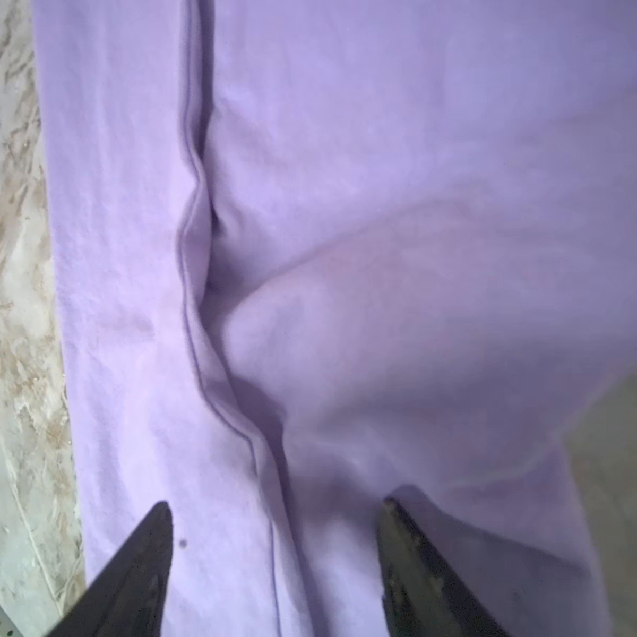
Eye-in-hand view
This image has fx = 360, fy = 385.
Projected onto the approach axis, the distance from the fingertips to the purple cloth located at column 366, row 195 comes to 3.1 cm.
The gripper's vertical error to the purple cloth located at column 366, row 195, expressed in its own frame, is 7.2 cm up.
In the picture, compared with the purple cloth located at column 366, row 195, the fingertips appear lower.
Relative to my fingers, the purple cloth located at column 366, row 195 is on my right.
